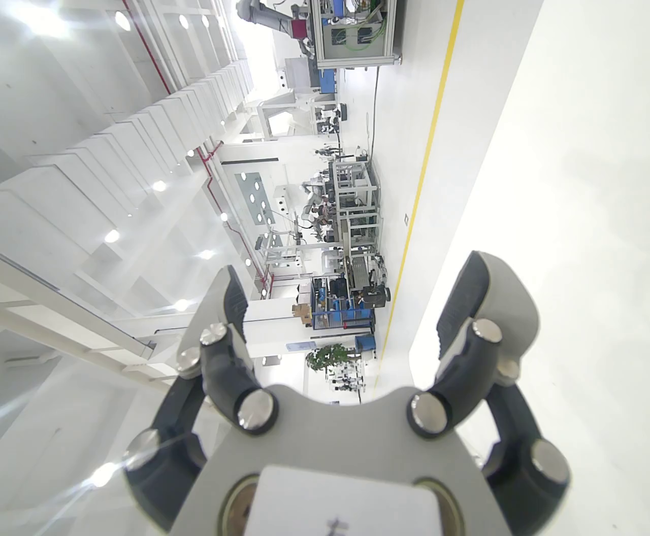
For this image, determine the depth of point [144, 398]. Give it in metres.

About 4.179 metres.

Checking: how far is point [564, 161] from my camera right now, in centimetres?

Approximately 20.5 centimetres.

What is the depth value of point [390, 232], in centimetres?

367.6 centimetres, roughly.

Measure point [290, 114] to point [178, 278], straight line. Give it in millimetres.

roughly 4984 millimetres

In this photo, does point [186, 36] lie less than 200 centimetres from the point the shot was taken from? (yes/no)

No

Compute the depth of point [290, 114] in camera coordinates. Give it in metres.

Roughly 6.020 metres.

